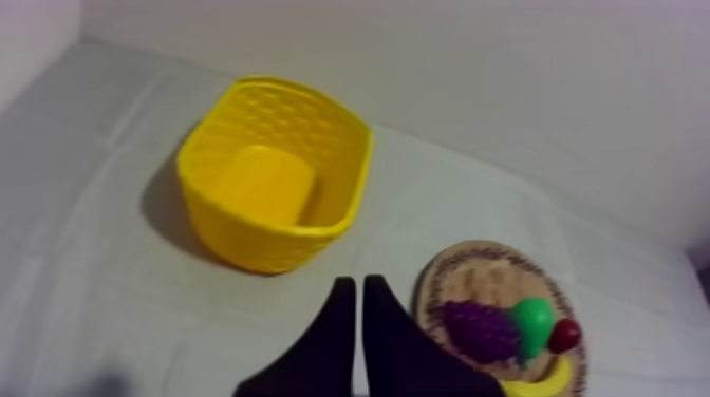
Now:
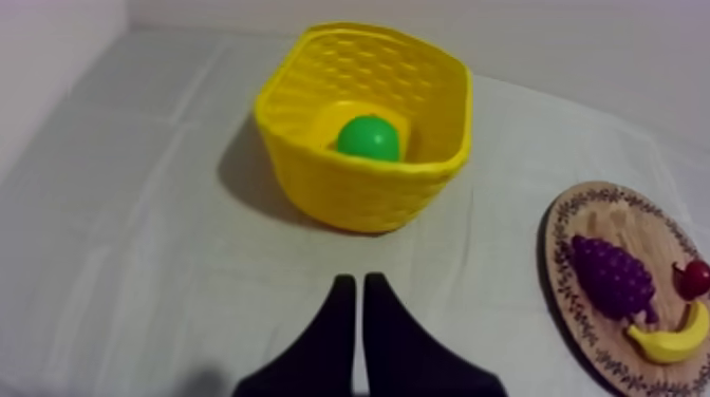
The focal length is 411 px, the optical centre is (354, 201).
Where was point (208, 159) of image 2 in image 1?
[134, 188]
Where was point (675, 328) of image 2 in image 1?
[536, 378]
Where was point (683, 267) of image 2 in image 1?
[553, 324]
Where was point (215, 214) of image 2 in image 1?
[136, 241]
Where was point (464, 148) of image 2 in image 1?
[349, 215]
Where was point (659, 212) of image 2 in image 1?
[540, 272]
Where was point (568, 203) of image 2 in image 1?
[450, 258]
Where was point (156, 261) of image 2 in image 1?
[85, 277]
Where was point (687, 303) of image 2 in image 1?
[553, 355]
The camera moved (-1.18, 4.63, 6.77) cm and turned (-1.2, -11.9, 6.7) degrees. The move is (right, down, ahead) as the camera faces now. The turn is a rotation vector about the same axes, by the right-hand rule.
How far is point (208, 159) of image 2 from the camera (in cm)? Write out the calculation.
In image 1: (134, 188)
Lens distortion: too large to triangulate
Estimated depth ~ 44.0 cm
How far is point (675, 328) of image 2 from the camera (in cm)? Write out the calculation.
In image 1: (536, 378)
Lens distortion: too large to triangulate
Estimated depth ~ 37.7 cm
